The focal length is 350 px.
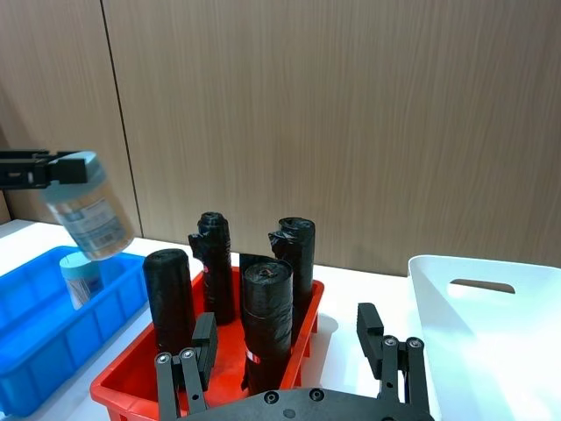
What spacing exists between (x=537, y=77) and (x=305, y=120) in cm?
32.2

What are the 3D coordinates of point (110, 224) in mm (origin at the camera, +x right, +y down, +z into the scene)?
(-140, 12, 285)

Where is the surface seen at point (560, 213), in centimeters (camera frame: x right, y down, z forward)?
(41.2, 0.4, 50.0)

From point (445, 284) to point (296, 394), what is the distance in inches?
15.79

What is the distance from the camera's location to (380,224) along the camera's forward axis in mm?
592

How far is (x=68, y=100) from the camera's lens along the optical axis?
2.299 feet

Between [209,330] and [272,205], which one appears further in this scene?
[272,205]

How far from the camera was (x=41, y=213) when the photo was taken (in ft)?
2.77

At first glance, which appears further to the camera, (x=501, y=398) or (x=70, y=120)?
(x=70, y=120)

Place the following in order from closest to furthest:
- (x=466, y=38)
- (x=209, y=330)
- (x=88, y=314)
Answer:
(x=209, y=330)
(x=88, y=314)
(x=466, y=38)

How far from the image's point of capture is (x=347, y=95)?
535mm

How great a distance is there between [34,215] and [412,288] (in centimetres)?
89.8

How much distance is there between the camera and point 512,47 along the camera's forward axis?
44.9 centimetres

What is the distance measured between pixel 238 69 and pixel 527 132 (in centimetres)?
44.3

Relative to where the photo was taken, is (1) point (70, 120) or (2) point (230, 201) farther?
(1) point (70, 120)

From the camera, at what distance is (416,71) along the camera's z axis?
49.3 centimetres

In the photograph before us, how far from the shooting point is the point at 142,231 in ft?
2.52

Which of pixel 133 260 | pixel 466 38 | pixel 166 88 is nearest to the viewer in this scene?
pixel 466 38

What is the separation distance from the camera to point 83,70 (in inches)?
26.20

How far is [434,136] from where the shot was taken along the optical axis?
0.52 metres

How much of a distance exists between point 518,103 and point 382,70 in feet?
0.62

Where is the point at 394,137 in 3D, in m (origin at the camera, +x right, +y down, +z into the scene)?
(0.179, -0.115, 0.535)

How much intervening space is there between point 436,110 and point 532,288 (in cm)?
26.8
